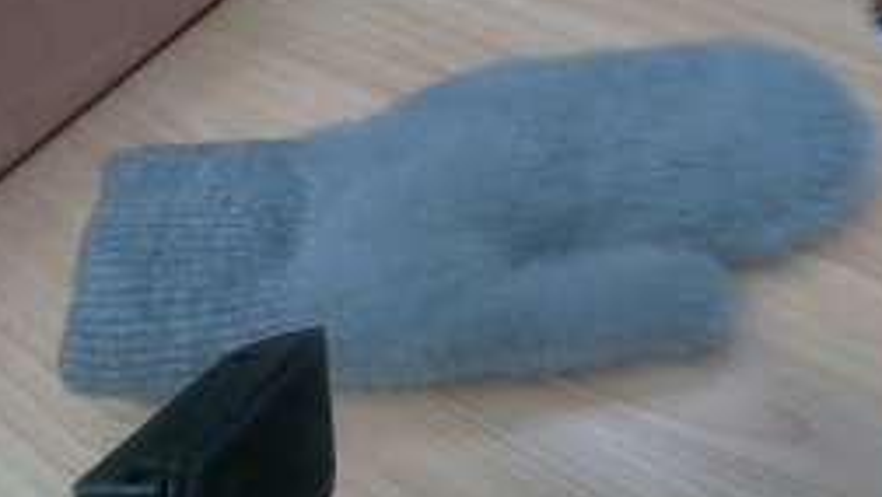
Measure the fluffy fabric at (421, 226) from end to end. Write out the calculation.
True size ≈ 21.4 cm
Opposite edges: (82, 260), (869, 183)
Apparent size = √((869 − 82)² + (260 − 183)²) = 791 px
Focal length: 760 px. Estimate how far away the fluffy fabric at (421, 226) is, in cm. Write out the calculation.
Distance from the camera = focal length × true size / apparent size = 760 × 21.4 / 791 = 20.6 cm
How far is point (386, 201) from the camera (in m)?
0.205
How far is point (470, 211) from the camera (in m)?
0.199
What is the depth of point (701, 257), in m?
0.201
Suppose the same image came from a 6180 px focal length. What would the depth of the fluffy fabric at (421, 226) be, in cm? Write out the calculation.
Distance from the camera = focal length × true size / apparent size = 6180 × 21.4 / 791 = 167.2 cm
